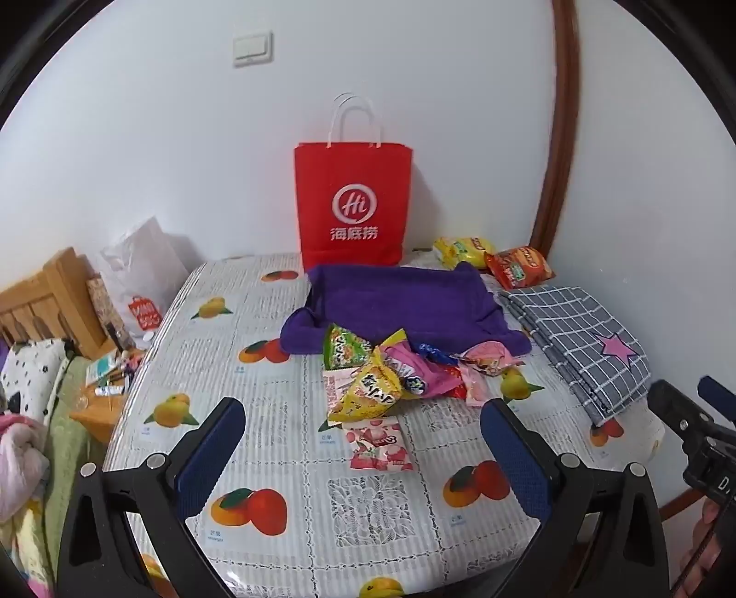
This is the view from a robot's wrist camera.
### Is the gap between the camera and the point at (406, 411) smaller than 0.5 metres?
Yes.

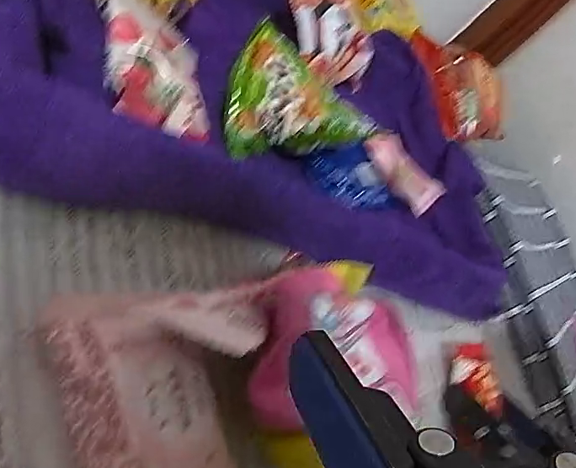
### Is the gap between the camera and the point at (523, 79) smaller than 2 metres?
Yes.

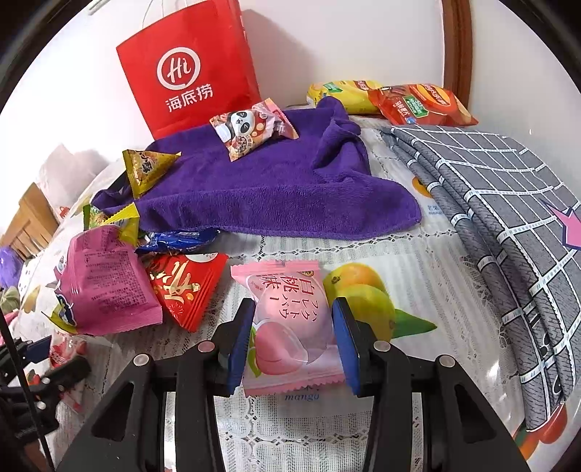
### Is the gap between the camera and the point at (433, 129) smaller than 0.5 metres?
Yes.

